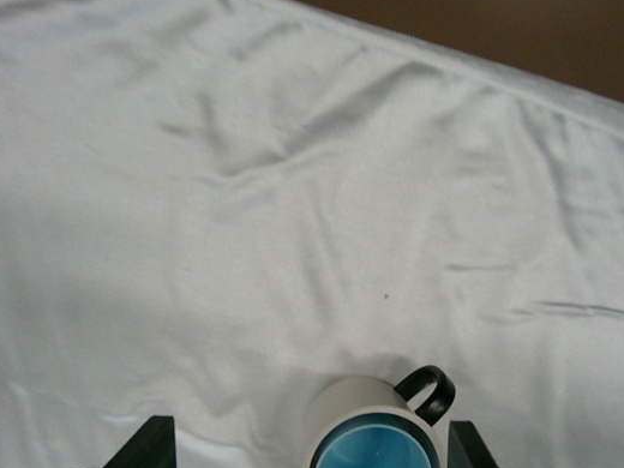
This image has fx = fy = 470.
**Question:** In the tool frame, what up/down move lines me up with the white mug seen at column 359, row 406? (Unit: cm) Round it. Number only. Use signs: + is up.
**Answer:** -4

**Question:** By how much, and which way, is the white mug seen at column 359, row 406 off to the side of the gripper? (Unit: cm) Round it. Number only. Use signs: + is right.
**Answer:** +2

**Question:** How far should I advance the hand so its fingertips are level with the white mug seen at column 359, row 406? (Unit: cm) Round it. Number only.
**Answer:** 13

